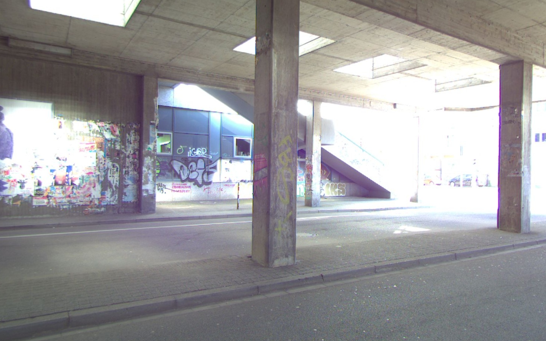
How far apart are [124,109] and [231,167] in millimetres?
6746

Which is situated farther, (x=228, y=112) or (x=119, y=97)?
(x=228, y=112)

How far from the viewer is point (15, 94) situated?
411 inches

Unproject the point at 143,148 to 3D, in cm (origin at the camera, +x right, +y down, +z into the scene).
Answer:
(-431, -70, 1222)

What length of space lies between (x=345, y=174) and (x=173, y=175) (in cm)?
1004

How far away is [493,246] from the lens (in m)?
7.29

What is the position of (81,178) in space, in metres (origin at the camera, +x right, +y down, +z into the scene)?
(-5.95, 0.24, 11.35)

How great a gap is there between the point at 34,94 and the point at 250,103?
850 centimetres

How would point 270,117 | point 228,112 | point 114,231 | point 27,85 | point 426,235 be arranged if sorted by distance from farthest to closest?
1. point 228,112
2. point 27,85
3. point 114,231
4. point 426,235
5. point 270,117

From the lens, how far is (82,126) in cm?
1143

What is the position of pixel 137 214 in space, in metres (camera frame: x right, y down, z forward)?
(-4.24, 1.31, 11.48)

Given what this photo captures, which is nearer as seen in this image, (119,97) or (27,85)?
(27,85)

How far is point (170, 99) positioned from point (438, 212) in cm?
1183

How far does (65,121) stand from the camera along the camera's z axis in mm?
11136

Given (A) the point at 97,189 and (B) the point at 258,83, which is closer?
(B) the point at 258,83

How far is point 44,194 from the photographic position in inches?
429

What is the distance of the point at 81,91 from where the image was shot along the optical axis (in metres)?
11.3

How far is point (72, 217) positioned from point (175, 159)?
6.52 m

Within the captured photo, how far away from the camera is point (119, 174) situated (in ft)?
39.3

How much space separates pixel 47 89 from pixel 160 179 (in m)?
6.15

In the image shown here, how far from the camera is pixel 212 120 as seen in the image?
1738cm

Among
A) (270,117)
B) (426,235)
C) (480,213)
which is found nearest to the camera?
(270,117)

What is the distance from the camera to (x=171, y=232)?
28.2 feet
